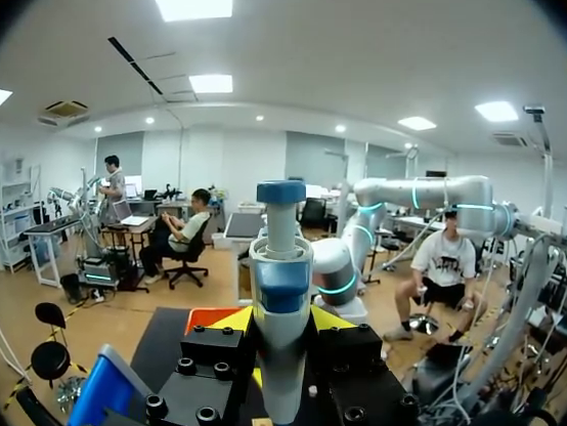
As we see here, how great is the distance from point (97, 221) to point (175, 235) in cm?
127.4

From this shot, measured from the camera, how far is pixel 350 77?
230.8cm

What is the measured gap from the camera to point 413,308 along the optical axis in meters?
2.006

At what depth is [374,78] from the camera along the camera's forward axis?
2195mm

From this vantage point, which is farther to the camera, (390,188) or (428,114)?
(428,114)

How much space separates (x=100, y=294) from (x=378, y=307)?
3.075 metres

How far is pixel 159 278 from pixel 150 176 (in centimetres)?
345.1

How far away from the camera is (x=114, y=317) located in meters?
1.403

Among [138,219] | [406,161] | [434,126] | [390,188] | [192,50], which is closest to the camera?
[390,188]

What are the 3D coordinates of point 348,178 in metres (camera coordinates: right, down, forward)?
(1.849, -0.989, 5.965)

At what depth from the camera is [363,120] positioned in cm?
395.9

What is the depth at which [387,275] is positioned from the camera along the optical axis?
2.878 m

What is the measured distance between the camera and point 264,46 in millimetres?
1745

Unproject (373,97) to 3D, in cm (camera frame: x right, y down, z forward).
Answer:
(138.0, -179.8, 282.3)

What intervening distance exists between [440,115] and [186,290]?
459.9 cm

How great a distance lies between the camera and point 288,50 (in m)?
1.830

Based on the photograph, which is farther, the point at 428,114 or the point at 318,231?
the point at 318,231

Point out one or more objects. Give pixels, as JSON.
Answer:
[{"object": "pipette", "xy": [281, 278]}]
